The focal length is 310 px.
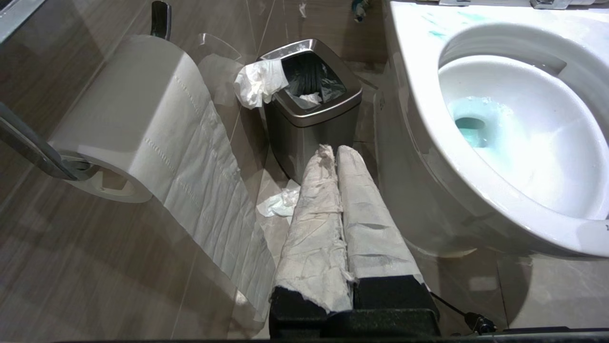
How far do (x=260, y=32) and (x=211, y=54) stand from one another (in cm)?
30.2

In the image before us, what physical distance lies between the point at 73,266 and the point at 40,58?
16.5cm

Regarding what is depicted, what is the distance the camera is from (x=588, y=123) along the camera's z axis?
513 millimetres

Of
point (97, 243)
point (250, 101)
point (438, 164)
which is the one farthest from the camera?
point (250, 101)

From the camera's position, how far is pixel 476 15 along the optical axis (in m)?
0.557

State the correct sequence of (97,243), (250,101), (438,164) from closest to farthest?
1. (97,243)
2. (438,164)
3. (250,101)

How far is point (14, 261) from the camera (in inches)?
8.23

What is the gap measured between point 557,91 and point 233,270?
643 mm

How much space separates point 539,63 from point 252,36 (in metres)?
0.580

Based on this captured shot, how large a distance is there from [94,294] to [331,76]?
58.6 centimetres

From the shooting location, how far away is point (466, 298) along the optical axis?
0.688m

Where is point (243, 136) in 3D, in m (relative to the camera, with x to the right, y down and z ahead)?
(-0.138, -0.086, 0.691)

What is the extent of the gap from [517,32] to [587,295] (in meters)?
0.602

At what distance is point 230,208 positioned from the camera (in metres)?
0.341

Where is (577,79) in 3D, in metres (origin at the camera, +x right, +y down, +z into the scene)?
(0.478, -0.169, 0.537)

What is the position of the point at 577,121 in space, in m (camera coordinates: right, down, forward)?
(0.472, -0.094, 0.529)

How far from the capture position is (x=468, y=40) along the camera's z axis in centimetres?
56.3

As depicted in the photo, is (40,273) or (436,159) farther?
(436,159)

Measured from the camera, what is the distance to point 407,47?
1.696 ft

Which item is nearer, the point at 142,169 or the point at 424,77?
the point at 142,169

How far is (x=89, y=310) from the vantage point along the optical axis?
282 mm

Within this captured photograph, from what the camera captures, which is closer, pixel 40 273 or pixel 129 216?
pixel 40 273

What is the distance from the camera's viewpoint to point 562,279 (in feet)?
2.317
